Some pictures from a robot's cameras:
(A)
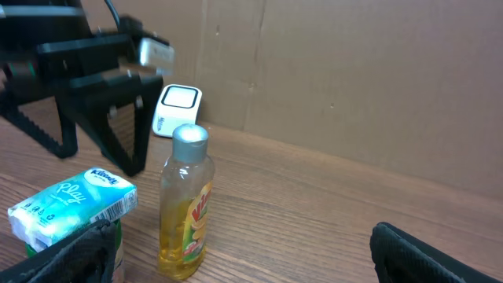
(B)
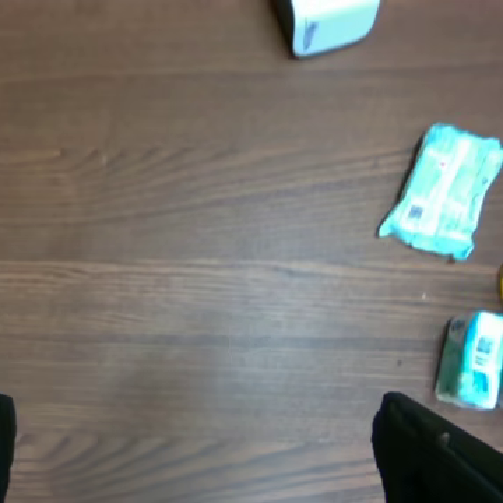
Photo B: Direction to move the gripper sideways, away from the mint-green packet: left.
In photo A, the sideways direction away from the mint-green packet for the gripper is right.
